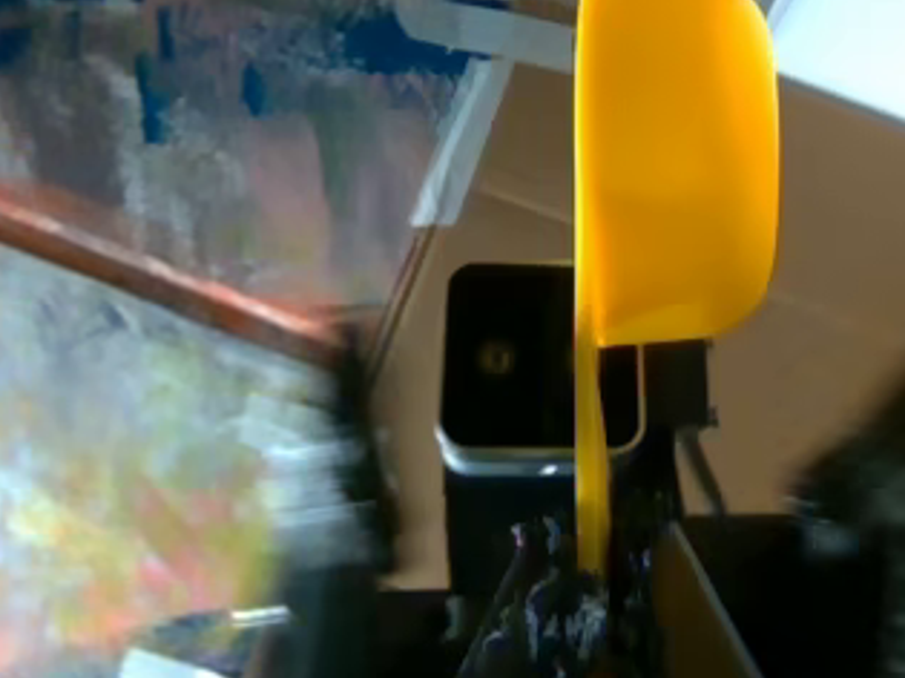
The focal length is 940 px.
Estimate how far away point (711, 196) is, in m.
0.106
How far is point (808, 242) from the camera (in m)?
0.925
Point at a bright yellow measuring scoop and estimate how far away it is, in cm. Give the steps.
Position in the image: (676, 58)
Edges: (576, 268), (771, 268)
Size in the image = 771 − 576 = 195 px
Real size ≈ 2.3 cm
Distance = focal length × real size / size in the image = 940 × 2.3 / 195 = 11.1 cm
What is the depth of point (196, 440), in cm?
85.9
